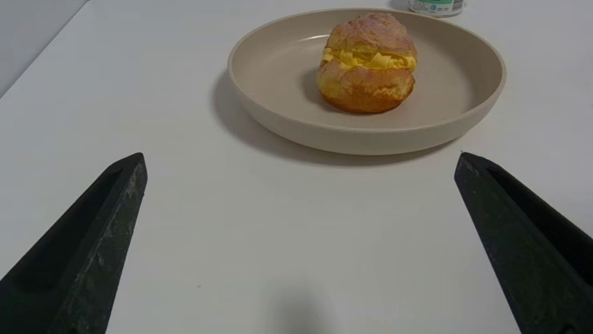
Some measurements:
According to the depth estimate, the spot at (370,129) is 261 mm from the camera.
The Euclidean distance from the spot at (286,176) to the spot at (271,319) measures 101 mm.
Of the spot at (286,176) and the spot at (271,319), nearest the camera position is the spot at (271,319).
